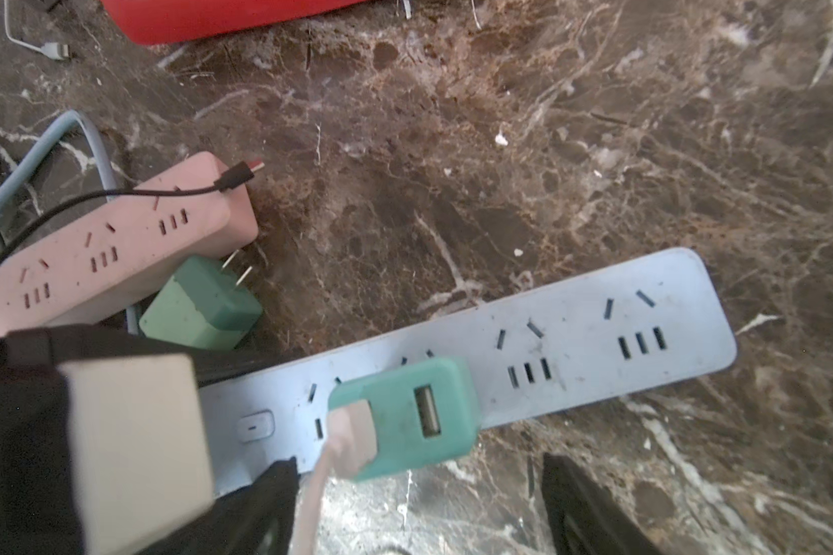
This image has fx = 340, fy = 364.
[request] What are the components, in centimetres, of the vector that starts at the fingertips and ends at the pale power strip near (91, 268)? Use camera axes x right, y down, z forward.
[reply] -17.2, -5.8, 8.1
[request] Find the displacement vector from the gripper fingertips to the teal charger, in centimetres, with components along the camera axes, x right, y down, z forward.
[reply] 0.1, -1.5, 1.4
